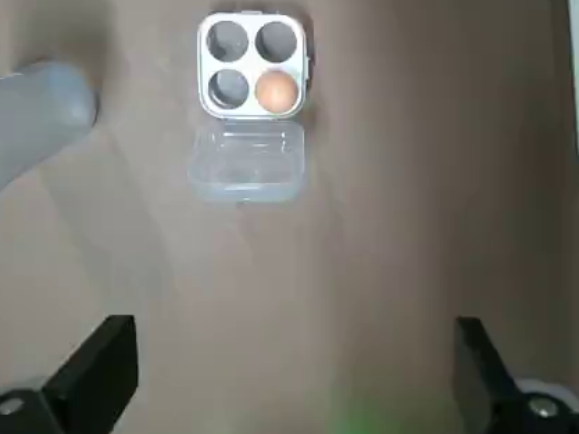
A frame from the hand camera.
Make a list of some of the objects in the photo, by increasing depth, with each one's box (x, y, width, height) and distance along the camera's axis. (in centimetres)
brown egg: [255, 69, 44, 46]; 52.0 cm
white egg carton: [197, 11, 113, 110]; 53.7 cm

